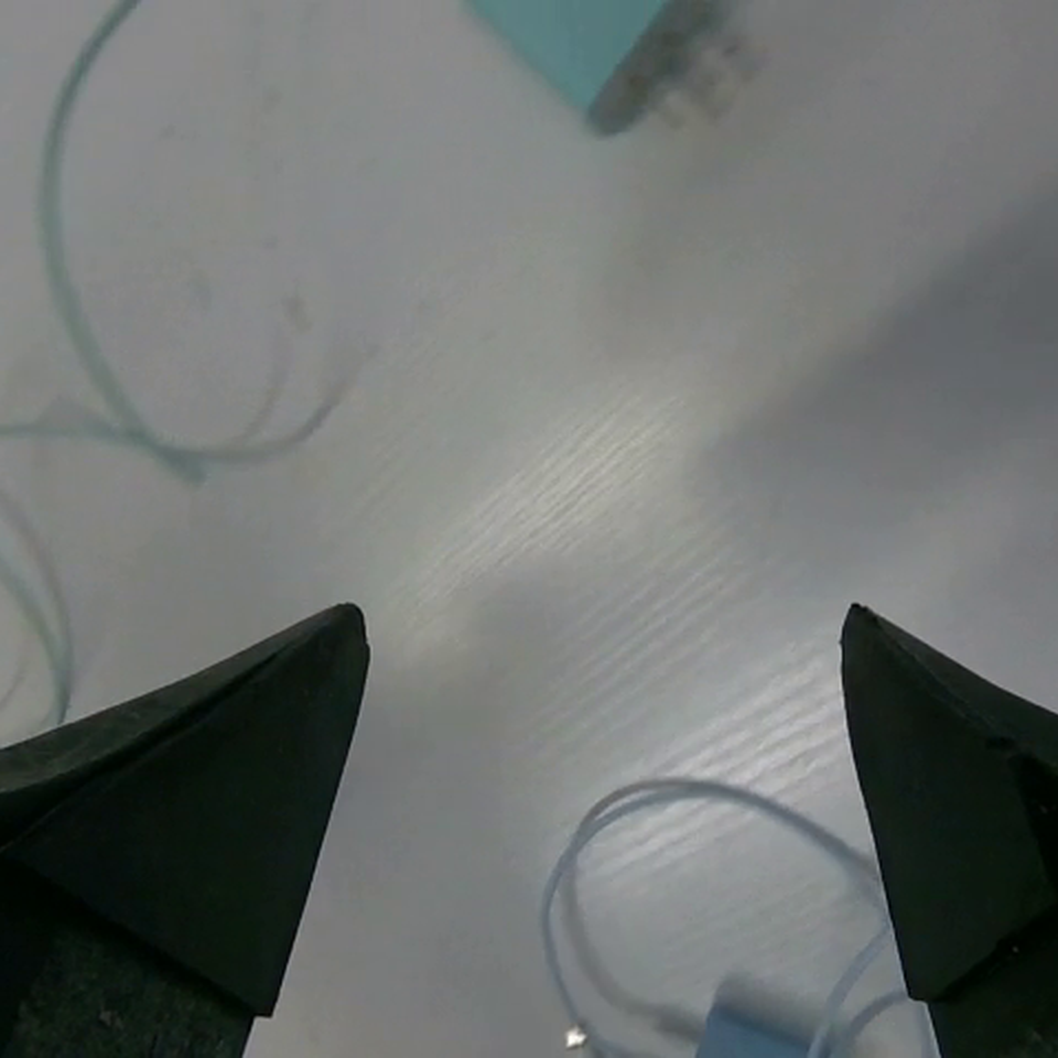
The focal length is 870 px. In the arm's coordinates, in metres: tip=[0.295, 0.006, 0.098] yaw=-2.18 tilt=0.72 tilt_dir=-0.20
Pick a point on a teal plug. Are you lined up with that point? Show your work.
Teal plug: at (611, 49)
Spot straight below the gripper: (727, 522)
Error right in the picture ≈ -0.028 m
Error up in the picture ≈ 0.117 m
Picture right, in the arm's axes = (cos(yaw), sin(yaw)) = (cos(-2.18), sin(-2.18)) = (-0.572, -0.820)
Picture up, in the arm's axes = (-sin(yaw), cos(yaw)) = (0.820, -0.572)
Move = error right × picture right + error up × picture up = -0.028 × (-0.572, -0.820) + 0.117 × (0.820, -0.572) = (0.112, -0.044) m
Target = tip + move = (0.295, 0.006) + (0.112, -0.044) = (0.407, -0.038) m
Length of the move = √(0.112² + (-0.044)²) = 0.120 m
Lined up (within 0.02 m)? 0.120 ≥ 0.02, so no
